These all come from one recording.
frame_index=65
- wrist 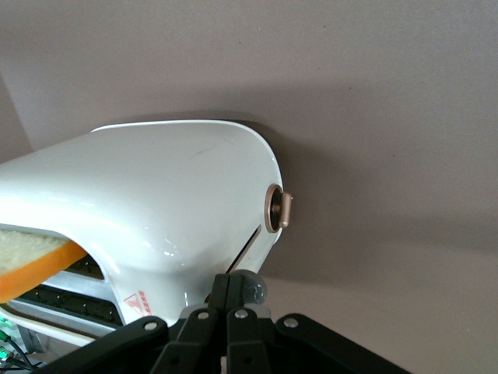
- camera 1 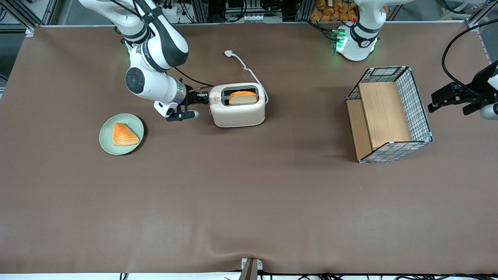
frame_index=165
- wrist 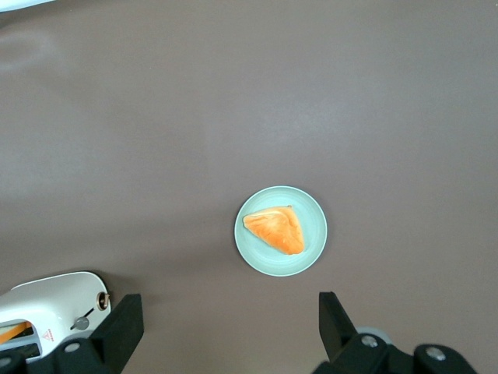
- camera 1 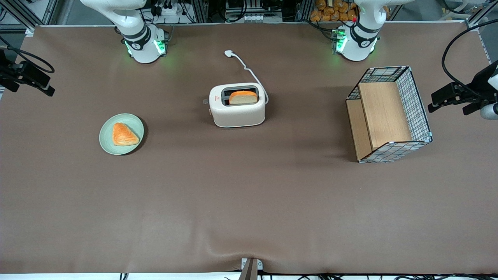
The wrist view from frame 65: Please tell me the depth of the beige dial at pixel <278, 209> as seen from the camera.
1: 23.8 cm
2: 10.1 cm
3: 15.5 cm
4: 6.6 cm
1
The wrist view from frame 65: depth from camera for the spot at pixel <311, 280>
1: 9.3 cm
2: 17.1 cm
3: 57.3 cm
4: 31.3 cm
4
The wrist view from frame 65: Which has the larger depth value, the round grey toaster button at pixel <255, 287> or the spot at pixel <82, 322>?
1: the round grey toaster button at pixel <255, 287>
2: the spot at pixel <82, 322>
2
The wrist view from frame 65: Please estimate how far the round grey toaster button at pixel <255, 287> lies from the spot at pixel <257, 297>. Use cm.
0.5 cm.
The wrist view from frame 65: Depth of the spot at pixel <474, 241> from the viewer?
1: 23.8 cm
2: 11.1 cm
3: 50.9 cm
1
